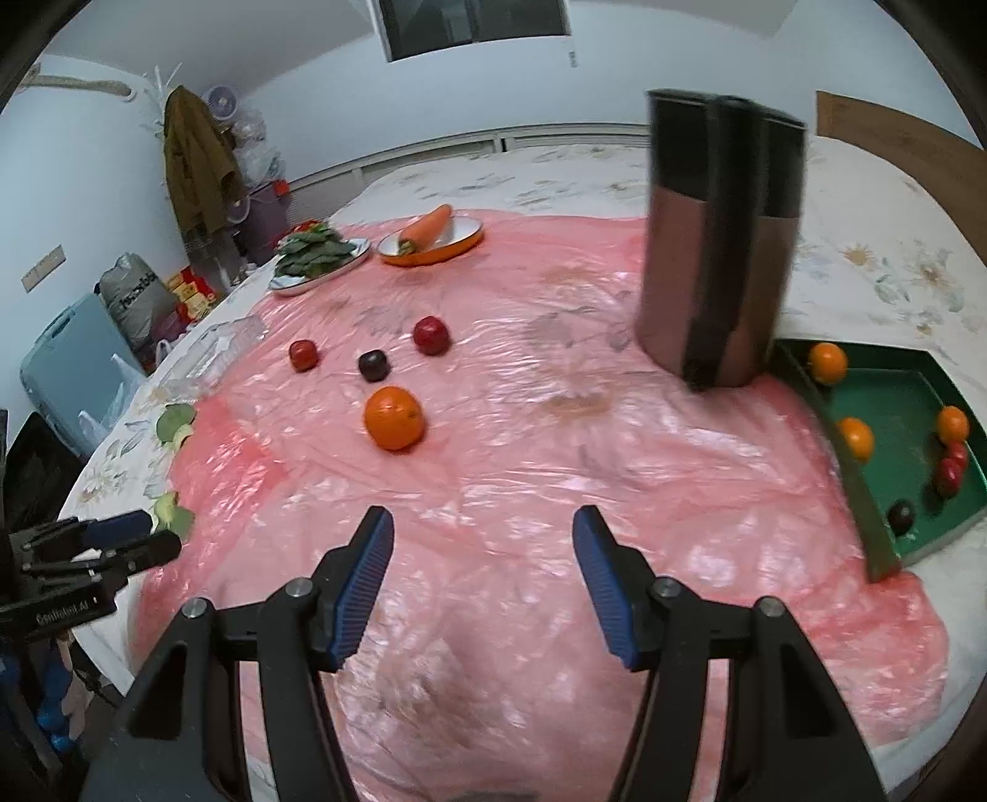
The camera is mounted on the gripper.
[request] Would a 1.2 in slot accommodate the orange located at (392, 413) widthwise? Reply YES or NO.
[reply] NO.
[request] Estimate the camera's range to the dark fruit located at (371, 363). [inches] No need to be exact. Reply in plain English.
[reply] Approximately 13 in.
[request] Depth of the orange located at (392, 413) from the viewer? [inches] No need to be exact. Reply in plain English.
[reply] I'd say 10 in.
